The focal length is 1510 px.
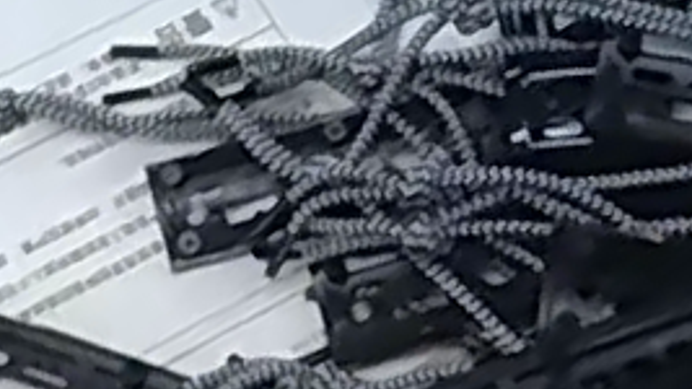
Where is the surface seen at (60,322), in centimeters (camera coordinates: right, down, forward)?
(-7.3, 3.3, 38.1)

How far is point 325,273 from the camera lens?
0.384m

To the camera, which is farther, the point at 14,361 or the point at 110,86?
the point at 110,86

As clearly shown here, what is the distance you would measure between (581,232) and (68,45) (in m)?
0.151

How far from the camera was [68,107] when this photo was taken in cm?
40.5

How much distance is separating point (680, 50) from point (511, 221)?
5.8 centimetres

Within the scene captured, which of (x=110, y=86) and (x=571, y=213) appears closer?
(x=571, y=213)

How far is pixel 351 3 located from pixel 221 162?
6.4cm

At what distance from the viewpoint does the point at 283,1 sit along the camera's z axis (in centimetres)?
42.8

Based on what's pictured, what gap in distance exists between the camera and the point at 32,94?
1.327 feet

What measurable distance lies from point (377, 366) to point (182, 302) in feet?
0.174

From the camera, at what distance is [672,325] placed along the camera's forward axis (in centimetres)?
35.0

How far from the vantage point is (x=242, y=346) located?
380mm

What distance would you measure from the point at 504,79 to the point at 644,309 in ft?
0.236

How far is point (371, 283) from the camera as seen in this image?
384 mm

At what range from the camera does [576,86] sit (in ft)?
1.259

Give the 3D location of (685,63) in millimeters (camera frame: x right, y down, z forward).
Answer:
(81, -31, 372)

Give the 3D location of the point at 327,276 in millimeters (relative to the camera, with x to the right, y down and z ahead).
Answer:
(-5, 21, 384)

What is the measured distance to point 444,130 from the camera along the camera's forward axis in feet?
1.280

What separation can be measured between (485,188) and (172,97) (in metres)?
0.093
